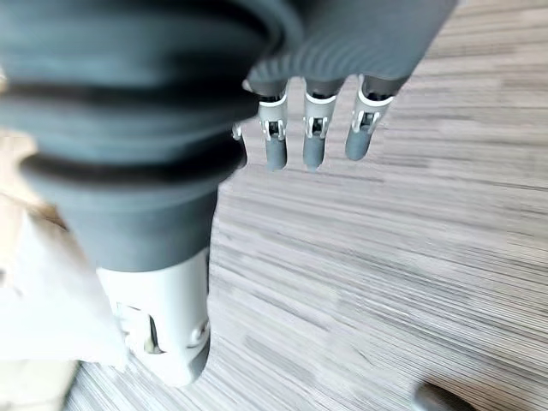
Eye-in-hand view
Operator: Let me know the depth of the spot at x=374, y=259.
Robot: Approx. 0.609 metres.
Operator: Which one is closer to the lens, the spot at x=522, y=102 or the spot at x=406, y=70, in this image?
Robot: The spot at x=406, y=70.
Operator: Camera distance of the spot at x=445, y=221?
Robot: Approx. 0.559 metres.
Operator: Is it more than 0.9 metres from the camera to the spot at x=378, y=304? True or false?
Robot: False.
